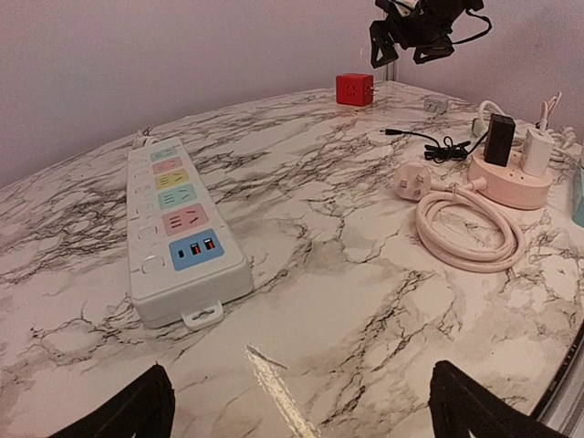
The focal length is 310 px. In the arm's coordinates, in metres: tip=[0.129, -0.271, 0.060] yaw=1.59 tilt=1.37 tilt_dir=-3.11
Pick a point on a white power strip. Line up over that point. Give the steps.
White power strip: pixel (189, 266)
Spot straight below the gripper: (306, 430)
Offset right in the image ≈ -0.070 m
Offset up in the image ≈ 0.089 m
Image right, in the arm's axes = (cos(yaw), sin(yaw)) = (cos(1.59), sin(1.59)) = (-0.019, 1.000)
Image up, in the arm's axes = (-sin(yaw), cos(yaw)) = (-1.000, -0.019)
Move = offset right × image right + offset up × image up = -0.070 × (-0.019, 1.000) + 0.089 × (-1.000, -0.019) = (-0.088, -0.072) m
Goal = tip + move = (0.129, -0.271) + (-0.088, -0.072) = (0.041, -0.343) m
Distance to move = √((-0.088)² + (-0.072)²) = 0.114 m
Lined up already (within 0.02 m)? 0.114 ≥ 0.02, so no
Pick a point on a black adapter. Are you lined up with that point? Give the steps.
Black adapter: pixel (502, 127)
Spot straight below the gripper: (306, 430)
Offset right in the image ≈ 0.210 m
Offset up in the image ≈ 0.225 m
Image right, in the arm's axes = (cos(yaw), sin(yaw)) = (cos(1.59), sin(1.59)) = (-0.019, 1.000)
Image up, in the arm's axes = (-sin(yaw), cos(yaw)) = (-1.000, -0.019)
Move = offset right × image right + offset up × image up = 0.210 × (-0.019, 1.000) + 0.225 × (-1.000, -0.019) = (-0.229, 0.206) m
Goal = tip + move = (0.129, -0.271) + (-0.229, 0.206) = (-0.100, -0.065) m
Distance to move = √((-0.229)² + 0.206²) = 0.308 m
Lined up (within 0.02 m)? 0.308 ≥ 0.02, so no
